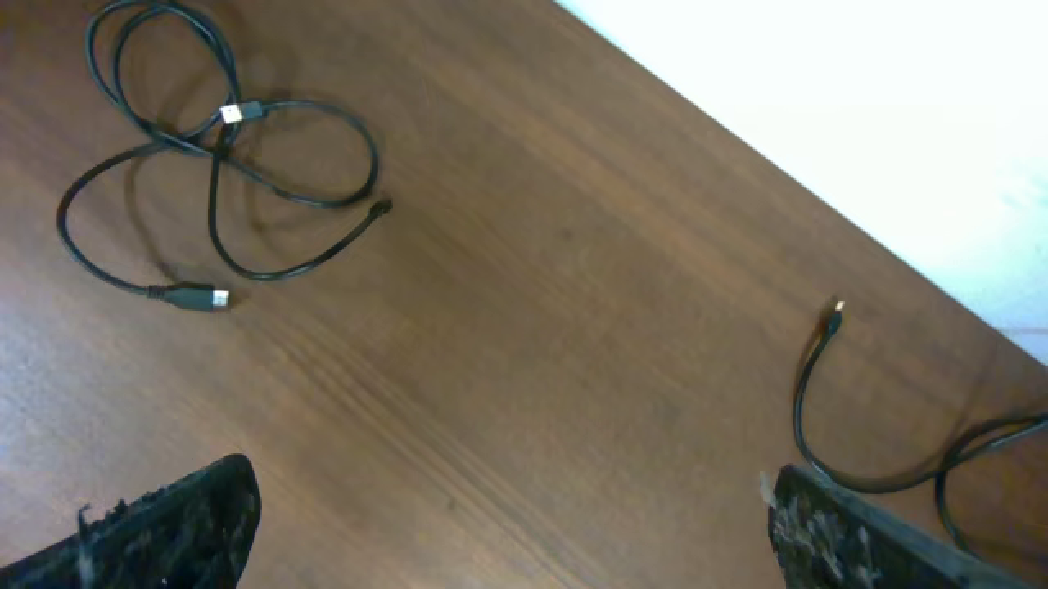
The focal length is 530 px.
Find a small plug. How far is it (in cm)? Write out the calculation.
Position in the image: (194, 296)
Edges: (149, 296), (228, 296)
Span in pixels = 228 − 149 = 79 px
Real span ≈ 5.8 cm
Depth = focal length × real span ÷ span in pixels = 530 × 5.8 ÷ 79 = 38.9 cm
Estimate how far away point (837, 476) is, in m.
0.451
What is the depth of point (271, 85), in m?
0.466
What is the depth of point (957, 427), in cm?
47.8
